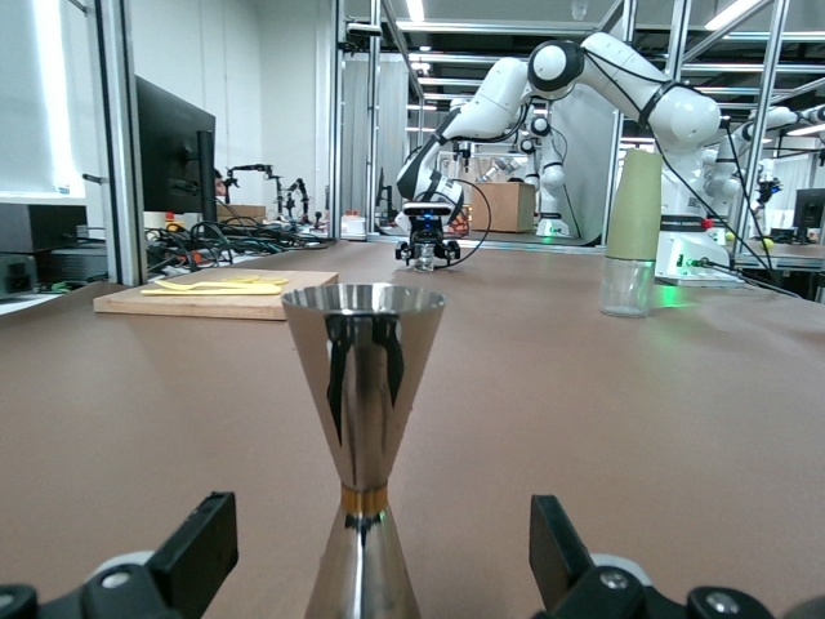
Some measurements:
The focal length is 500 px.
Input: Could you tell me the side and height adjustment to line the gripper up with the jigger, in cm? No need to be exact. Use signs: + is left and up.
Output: [0, 6]
